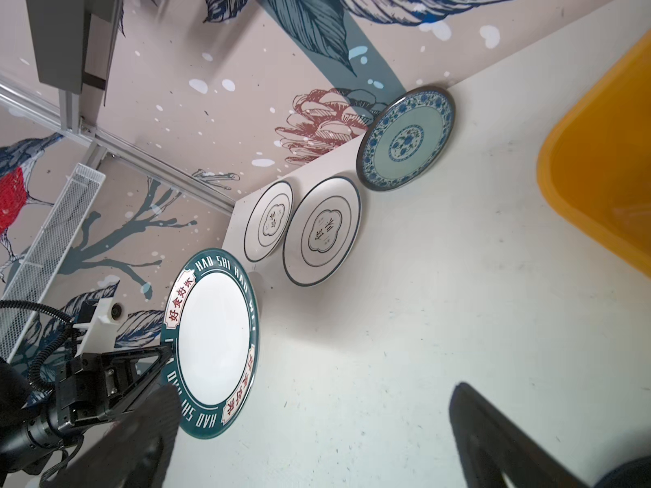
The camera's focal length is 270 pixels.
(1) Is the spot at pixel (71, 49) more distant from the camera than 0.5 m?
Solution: No.
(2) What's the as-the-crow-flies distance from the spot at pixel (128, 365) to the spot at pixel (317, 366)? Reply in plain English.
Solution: Going straight from the spot at pixel (128, 365) to the spot at pixel (317, 366) covers 0.235 m.
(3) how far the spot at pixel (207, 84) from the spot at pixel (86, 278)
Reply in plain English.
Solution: In the real scene, the spot at pixel (207, 84) and the spot at pixel (86, 278) are separated by 0.518 m, point to point.
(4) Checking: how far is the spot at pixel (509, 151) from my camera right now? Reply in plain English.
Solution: The picture puts the spot at pixel (509, 151) at a depth of 0.286 m.
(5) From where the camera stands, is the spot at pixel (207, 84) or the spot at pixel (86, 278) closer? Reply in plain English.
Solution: Weighing the spot at pixel (207, 84) against the spot at pixel (86, 278) for camera distance, the nearer is the spot at pixel (207, 84).
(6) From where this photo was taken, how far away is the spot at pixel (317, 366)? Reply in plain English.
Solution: The picture puts the spot at pixel (317, 366) at a depth of 0.368 m.
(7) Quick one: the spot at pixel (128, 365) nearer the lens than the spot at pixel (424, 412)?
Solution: No.
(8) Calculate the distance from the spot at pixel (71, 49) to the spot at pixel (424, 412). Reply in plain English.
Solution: A string stretched from the spot at pixel (71, 49) to the spot at pixel (424, 412) would measure 0.461 m.
